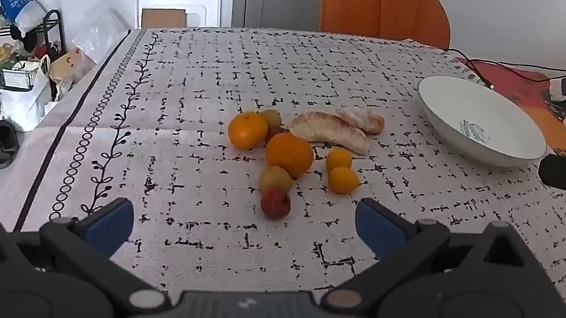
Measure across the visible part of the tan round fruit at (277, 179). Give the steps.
Actual size ≈ 2.7 cm
Opposite edges: (259, 179), (292, 179)
Size in pixels = 292 - 259 = 33 px
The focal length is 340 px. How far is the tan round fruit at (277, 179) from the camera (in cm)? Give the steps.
Distance from the camera = focal length · actual size / size in pixels = 340 · 2.7 / 33 = 27.8 cm
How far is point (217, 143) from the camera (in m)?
0.335
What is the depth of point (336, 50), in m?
0.580
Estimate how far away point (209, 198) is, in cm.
26.7
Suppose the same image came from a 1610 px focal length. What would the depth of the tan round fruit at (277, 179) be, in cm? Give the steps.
Distance from the camera = focal length · actual size / size in pixels = 1610 · 2.7 / 33 = 131.7 cm
